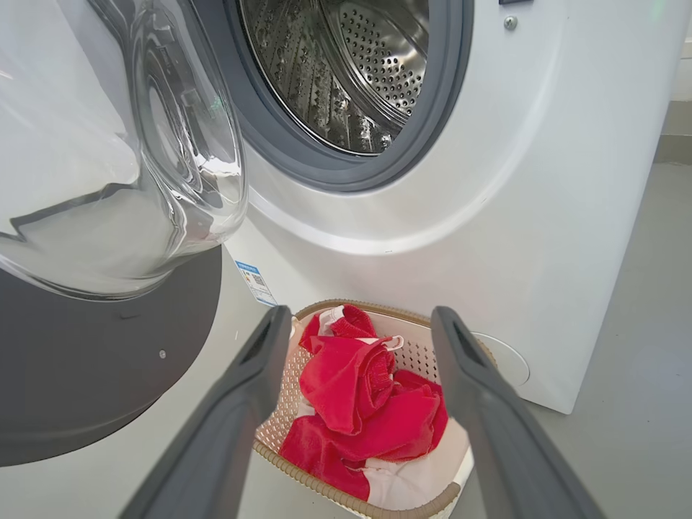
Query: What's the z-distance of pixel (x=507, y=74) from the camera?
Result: 11.0 inches
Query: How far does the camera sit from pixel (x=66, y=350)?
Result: 8.9 inches
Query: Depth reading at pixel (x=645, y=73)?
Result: 8.5 inches
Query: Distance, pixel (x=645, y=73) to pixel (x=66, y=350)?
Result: 16.0 inches
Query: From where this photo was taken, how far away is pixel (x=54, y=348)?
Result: 8.6 inches
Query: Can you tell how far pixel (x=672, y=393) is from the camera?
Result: 18.3 inches
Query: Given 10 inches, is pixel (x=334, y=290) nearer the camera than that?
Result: No
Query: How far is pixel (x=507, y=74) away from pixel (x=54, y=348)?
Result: 14.6 inches
